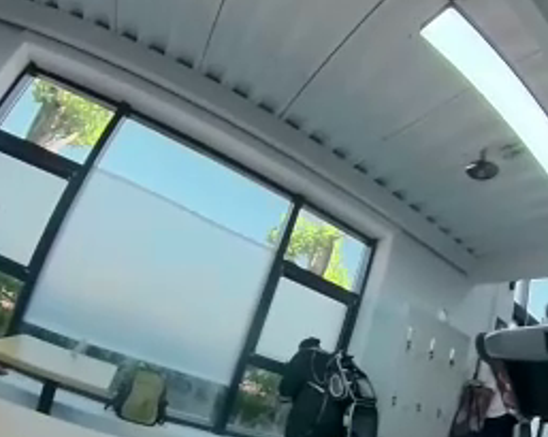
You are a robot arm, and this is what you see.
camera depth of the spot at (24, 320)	6.4 feet
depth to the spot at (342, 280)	10.0 feet
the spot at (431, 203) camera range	9.5 feet
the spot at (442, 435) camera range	7.1 feet
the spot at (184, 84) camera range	8.1 feet
